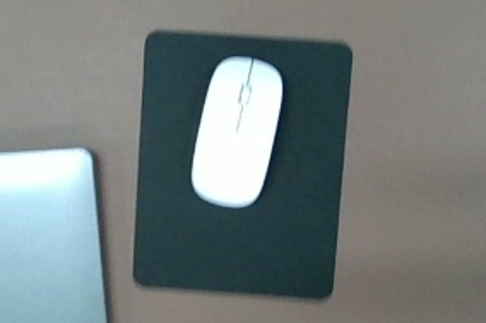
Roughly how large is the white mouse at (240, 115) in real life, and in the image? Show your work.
Real size ≈ 11.7 cm
Endpoints: (220, 206), (253, 59)
Apparent size = √((253 − 220)² + (206 − 59)²) = 151 px
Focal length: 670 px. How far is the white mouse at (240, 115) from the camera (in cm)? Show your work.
Depth = focal length × real size ÷ apparent size = 670 × 11.7 ÷ 151 = 51.9 cm
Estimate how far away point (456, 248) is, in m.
0.538
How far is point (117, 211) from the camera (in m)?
0.540
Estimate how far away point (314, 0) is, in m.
0.520
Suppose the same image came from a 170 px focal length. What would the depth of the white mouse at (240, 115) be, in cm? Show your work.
Depth = focal length × real size ÷ apparent size = 170 × 11.7 ÷ 151 = 13.2 cm
